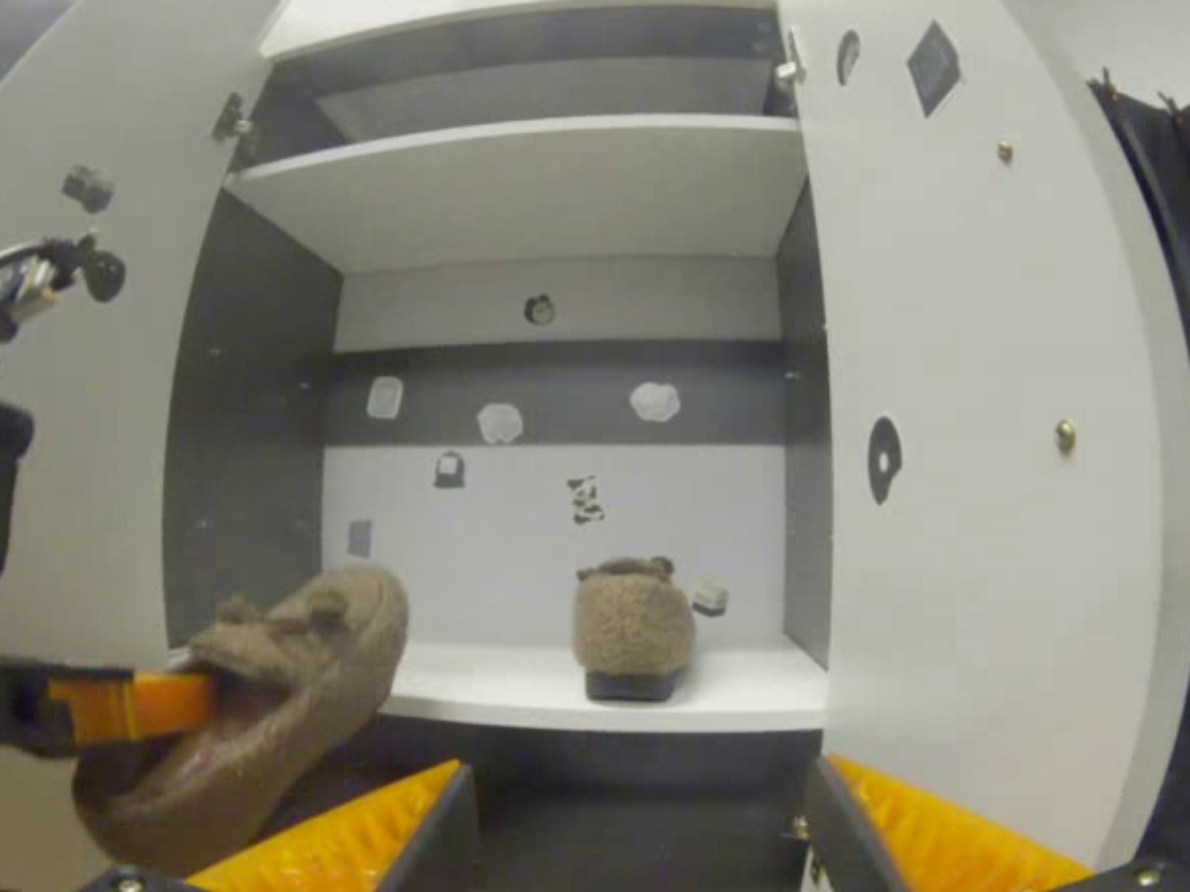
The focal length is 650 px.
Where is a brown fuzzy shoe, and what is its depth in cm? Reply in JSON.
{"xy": [629, 607], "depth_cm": 38.6}
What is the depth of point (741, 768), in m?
0.61
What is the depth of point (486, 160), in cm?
44.5
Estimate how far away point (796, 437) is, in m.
0.59
